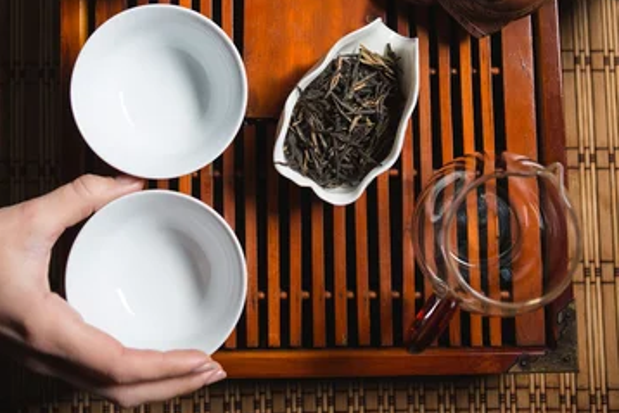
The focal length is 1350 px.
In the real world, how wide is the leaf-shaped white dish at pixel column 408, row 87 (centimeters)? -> Around 6.1 centimeters
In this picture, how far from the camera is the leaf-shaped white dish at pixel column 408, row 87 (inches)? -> Around 28.1 inches
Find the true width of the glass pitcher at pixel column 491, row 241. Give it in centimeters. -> Around 9.0 centimeters
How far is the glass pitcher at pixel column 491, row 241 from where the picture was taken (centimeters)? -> Around 71.9 centimeters
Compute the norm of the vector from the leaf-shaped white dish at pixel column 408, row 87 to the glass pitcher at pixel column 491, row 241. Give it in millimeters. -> Around 94 millimeters
